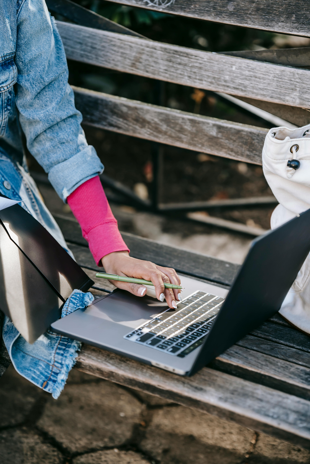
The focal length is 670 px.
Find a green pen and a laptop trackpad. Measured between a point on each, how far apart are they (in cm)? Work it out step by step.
Green pen: at (134, 280), depth ≈ 124.3 cm
Laptop trackpad: at (126, 308), depth ≈ 122.6 cm
Offset in the image plane ≈ 5.2 cm
Depth offset = 124.3 - 122.6 = 1.7 cm
Total distance = sqrt(offset in the image plane^2 + depth offset^2) = sqrt(5.2^2 + 1.7^2) = 5.5 cm
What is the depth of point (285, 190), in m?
1.241
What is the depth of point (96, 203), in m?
1.362
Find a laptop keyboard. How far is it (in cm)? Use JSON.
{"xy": [180, 325], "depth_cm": 118.7}
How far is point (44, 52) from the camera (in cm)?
133.5
